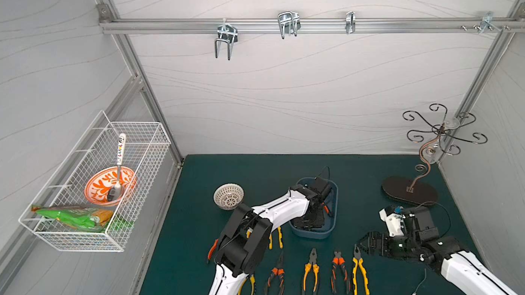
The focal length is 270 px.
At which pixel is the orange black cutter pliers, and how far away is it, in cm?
(338, 261), 91.2 cm
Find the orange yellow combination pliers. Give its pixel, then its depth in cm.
(313, 263), 90.9 cm
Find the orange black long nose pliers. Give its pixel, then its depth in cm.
(275, 271), 88.5 cm
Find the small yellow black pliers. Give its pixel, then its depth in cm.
(357, 260), 91.4 cm
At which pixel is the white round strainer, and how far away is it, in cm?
(229, 196), 108.2 cm
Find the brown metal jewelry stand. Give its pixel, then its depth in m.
(398, 188), 1.110 m
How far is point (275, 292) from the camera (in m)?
0.852
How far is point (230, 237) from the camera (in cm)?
58.9
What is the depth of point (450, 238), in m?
0.612
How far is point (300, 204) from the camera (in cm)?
72.3
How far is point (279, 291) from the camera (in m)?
0.850
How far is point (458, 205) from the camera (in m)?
1.143
